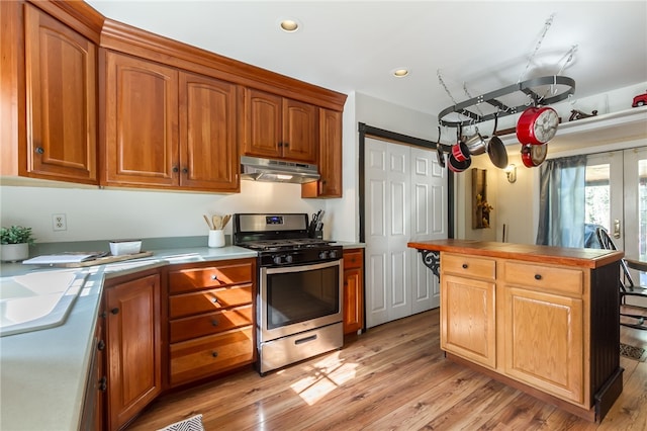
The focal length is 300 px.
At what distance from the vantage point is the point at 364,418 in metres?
1.79

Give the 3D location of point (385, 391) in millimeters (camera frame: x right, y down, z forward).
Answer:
(426, 1203, 2059)

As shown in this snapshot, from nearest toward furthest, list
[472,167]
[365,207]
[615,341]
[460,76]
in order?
[615,341] < [460,76] < [365,207] < [472,167]

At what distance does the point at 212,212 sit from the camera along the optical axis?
2652mm

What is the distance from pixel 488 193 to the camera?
4.85 meters

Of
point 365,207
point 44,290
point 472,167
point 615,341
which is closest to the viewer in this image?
point 44,290

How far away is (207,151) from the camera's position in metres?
2.33

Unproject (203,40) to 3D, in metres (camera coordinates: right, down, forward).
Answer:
(-0.84, -1.22, 2.10)

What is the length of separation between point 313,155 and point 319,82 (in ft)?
2.18

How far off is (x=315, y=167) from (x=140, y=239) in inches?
62.2

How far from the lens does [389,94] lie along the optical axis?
10.2ft

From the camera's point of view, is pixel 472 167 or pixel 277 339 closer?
pixel 277 339

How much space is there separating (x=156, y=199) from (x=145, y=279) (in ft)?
2.84

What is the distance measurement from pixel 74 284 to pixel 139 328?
1.91ft

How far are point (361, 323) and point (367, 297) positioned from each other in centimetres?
28

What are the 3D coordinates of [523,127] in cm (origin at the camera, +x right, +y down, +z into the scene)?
(141, -62, 212)

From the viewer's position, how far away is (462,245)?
2295mm

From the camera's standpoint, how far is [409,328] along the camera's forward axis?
3.19 m

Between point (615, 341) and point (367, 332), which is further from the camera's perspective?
point (367, 332)

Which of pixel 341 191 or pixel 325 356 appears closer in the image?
pixel 325 356

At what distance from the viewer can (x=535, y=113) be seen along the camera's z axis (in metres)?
2.08

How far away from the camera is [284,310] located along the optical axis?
93.0 inches

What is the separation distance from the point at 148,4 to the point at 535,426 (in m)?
3.26
